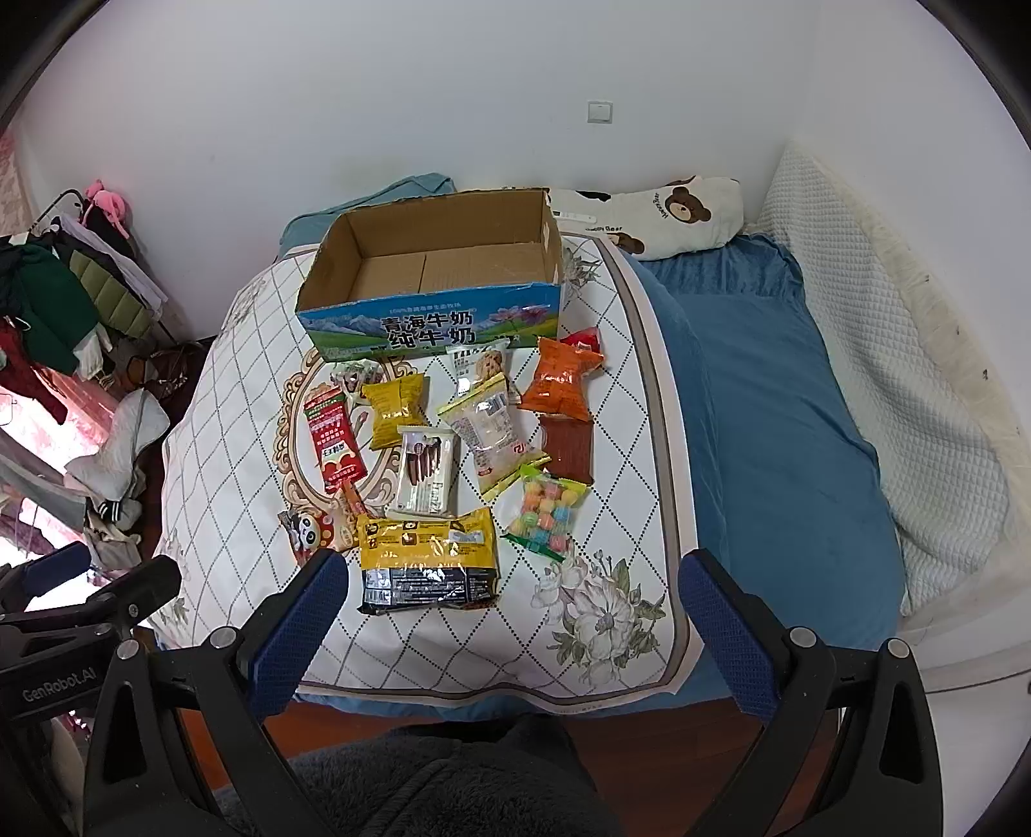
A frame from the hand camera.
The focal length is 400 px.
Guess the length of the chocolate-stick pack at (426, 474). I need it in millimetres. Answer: 96 mm
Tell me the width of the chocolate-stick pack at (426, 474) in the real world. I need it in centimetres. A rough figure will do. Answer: 6 cm
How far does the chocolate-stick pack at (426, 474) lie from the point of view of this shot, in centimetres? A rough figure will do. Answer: 42 cm
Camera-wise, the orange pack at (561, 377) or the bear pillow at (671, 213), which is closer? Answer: The orange pack
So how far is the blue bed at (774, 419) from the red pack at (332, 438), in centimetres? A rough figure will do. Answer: 87 cm
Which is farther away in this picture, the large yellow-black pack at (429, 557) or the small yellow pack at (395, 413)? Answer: The small yellow pack
